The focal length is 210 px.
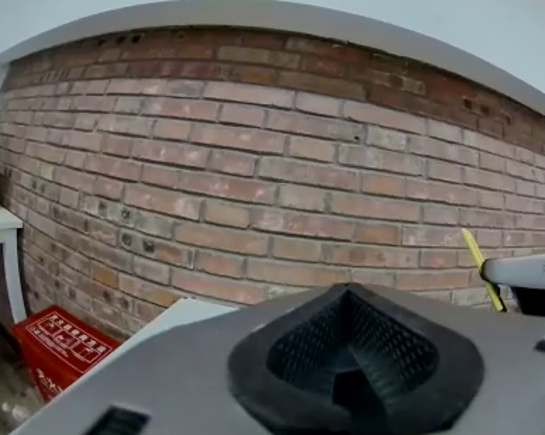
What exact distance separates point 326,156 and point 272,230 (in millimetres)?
208

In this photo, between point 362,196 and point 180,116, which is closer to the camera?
point 362,196

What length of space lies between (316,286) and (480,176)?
1.793 ft

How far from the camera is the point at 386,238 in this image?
0.46 metres

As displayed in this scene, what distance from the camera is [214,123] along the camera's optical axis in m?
0.50

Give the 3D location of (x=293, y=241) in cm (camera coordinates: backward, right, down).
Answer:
(-49.0, 4.6, 5.5)

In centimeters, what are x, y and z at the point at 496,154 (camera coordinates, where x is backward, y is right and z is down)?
(-37.9, 64.9, -16.2)

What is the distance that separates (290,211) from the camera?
1.595 ft

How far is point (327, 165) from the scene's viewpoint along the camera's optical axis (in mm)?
466

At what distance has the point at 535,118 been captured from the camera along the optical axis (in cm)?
32.1

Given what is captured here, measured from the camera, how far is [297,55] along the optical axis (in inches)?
17.82

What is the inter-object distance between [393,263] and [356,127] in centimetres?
35.0

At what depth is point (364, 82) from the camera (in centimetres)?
43.1

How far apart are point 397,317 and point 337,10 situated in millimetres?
526

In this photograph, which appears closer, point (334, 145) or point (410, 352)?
point (410, 352)

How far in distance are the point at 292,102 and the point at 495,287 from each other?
51.7 centimetres

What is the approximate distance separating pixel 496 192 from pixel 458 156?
179 millimetres

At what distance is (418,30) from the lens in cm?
27.0

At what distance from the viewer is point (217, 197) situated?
1.677 ft

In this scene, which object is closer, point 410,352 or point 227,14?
point 410,352

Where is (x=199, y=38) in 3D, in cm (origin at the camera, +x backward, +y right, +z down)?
(-49.2, -24.6, -48.4)
